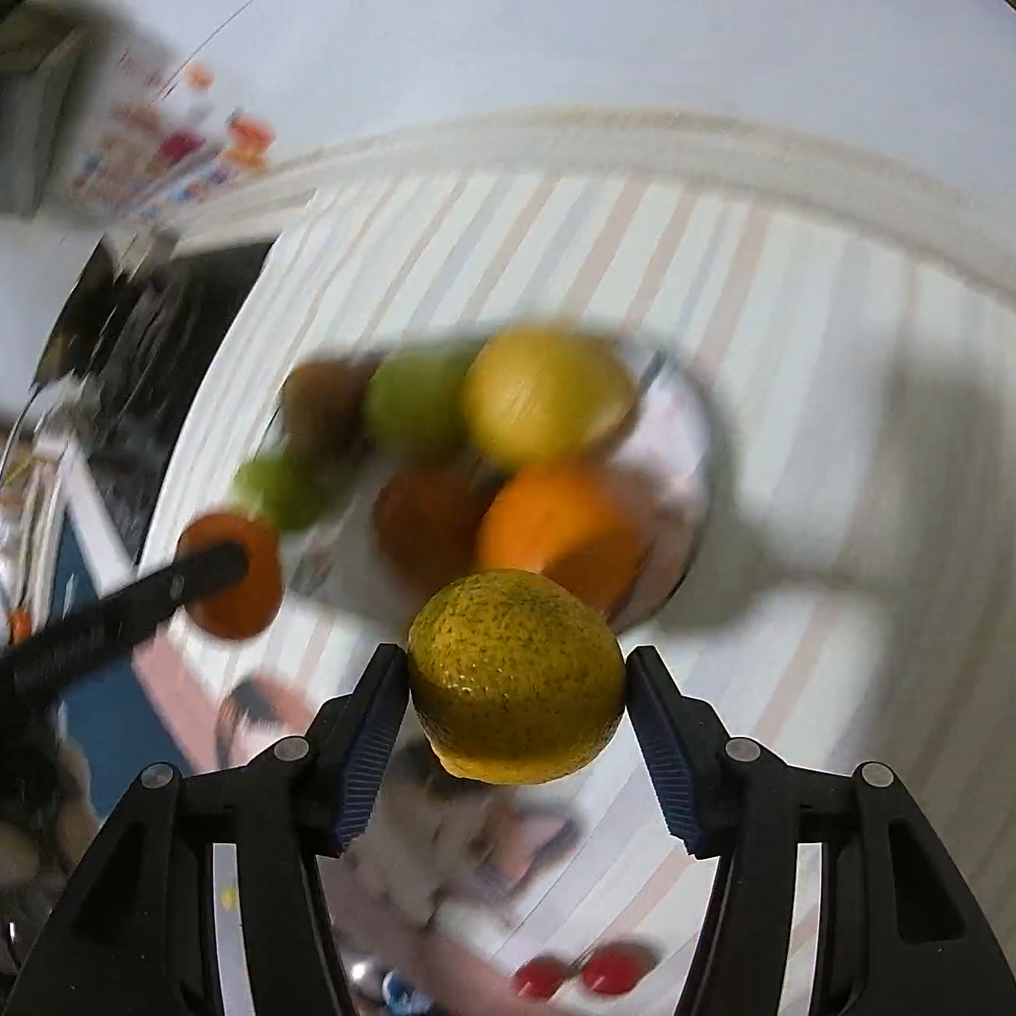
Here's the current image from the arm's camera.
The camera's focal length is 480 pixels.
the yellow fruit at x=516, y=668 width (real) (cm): 4.7
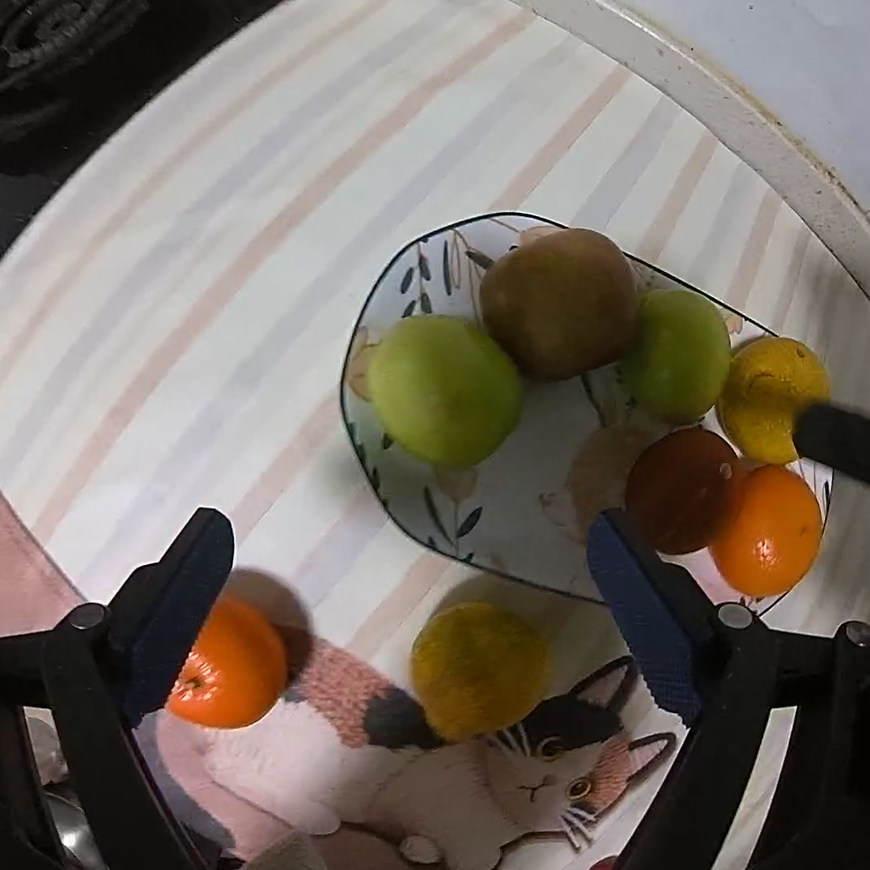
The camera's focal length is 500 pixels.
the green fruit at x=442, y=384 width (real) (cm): 5.7
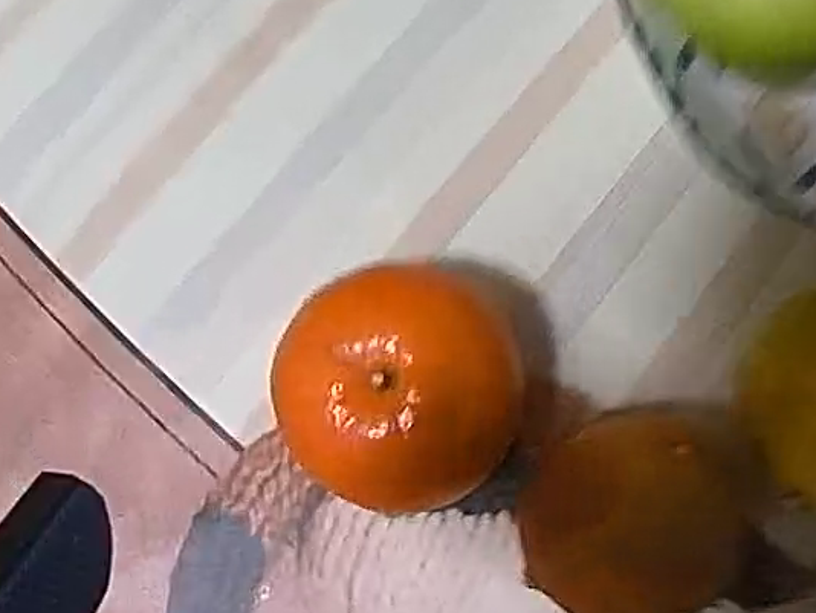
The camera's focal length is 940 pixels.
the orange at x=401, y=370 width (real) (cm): 6.0
